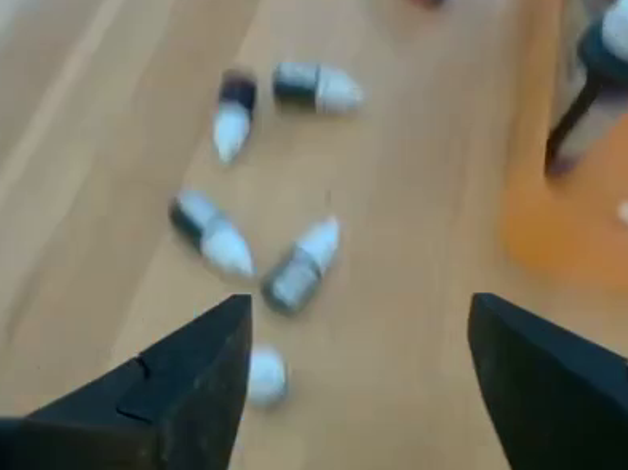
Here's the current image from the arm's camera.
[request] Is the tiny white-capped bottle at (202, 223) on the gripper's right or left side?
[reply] left
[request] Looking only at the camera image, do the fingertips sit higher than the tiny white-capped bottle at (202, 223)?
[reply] no
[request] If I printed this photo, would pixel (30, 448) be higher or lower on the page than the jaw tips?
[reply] lower
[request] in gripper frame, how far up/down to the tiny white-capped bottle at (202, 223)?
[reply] down: 2.3 cm
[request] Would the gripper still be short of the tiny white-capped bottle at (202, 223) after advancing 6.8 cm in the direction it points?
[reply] yes
